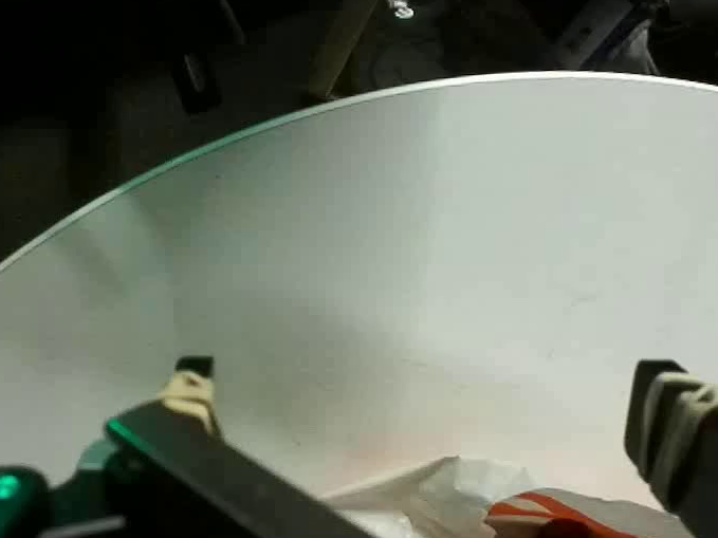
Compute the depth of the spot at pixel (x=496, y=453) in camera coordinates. 17.1 in
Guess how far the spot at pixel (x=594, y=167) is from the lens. 15.5 in
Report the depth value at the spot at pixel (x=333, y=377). 15.7 in
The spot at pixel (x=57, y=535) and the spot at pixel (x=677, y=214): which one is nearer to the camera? The spot at pixel (x=57, y=535)
